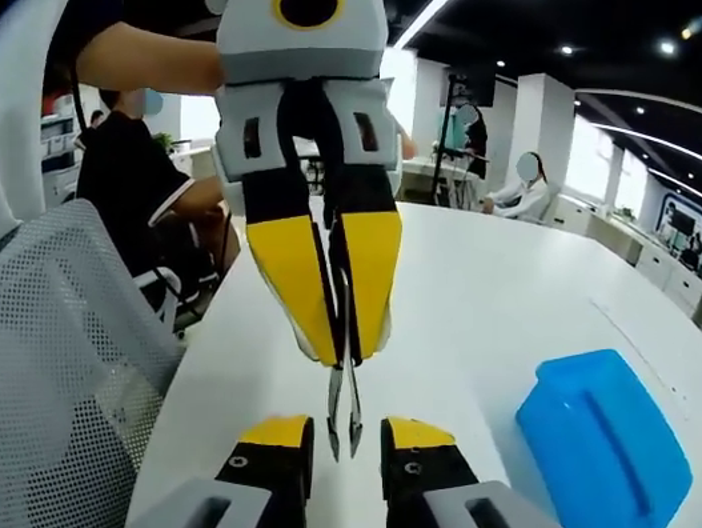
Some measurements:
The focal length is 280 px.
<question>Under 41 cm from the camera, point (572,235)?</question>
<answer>no</answer>
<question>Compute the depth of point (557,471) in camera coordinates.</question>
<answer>Around 10.6 cm.</answer>
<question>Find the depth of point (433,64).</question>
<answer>341.0 cm.</answer>
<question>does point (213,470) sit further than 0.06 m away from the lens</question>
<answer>yes</answer>
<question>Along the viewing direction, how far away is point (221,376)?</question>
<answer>18.7 cm.</answer>
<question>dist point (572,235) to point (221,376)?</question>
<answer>approx 111.3 cm</answer>
